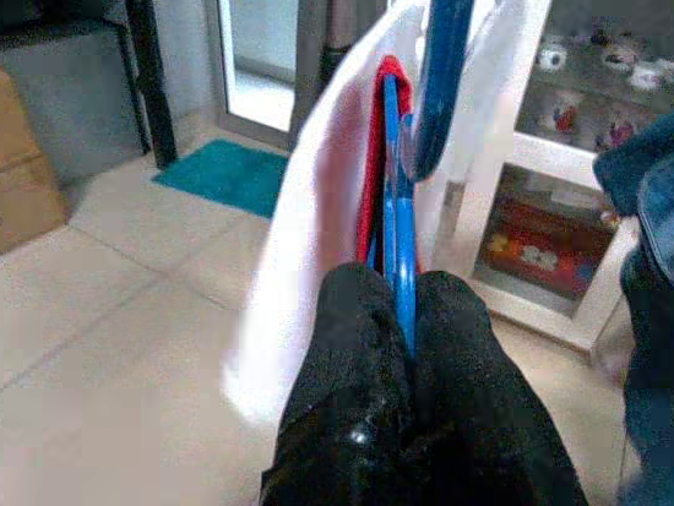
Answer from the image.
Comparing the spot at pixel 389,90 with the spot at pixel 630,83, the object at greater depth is the spot at pixel 630,83.
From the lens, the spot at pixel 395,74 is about 16.5 cm away.
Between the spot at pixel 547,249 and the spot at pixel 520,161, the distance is 26.8 cm.
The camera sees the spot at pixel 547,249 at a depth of 106.4 cm.
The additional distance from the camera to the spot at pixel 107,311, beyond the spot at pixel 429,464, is 101.7 cm.
